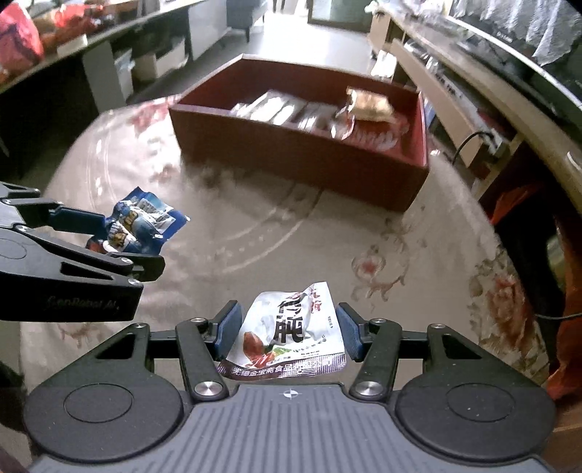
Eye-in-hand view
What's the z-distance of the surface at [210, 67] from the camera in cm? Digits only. 111.3
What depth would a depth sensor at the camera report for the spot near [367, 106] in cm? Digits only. 25.0
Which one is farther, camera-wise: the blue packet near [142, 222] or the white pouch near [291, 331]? blue packet
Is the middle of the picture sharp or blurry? Fairly sharp
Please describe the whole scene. A black gripper holds a small, mostly white packet over a table with a floral-patterned cover. Another black robotic part with a blue packet by its tip reaches in from the left, and a dark red open box with several packets inside sits at the far side. Shelves or counters with more items are on both sides in the background.
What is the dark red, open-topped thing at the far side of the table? A rectangular box or bin
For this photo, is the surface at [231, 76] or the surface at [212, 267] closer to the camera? surface at [212, 267]
